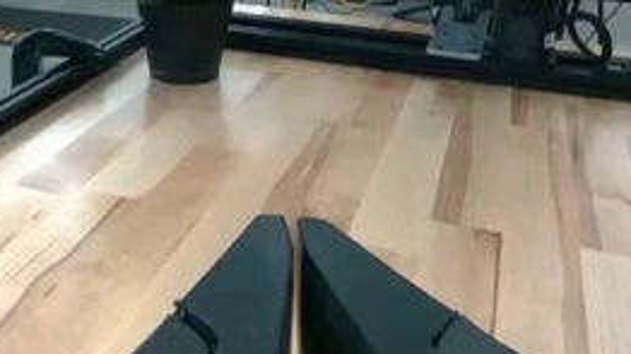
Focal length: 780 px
The spot at pixel (99,73) appears at a camera distance of 0.57 meters.
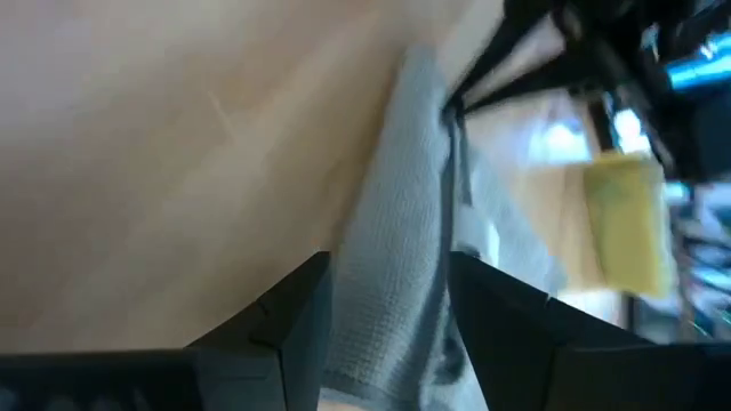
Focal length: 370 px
The spot at pixel (626,170) appears at a camera distance of 0.45 meters.
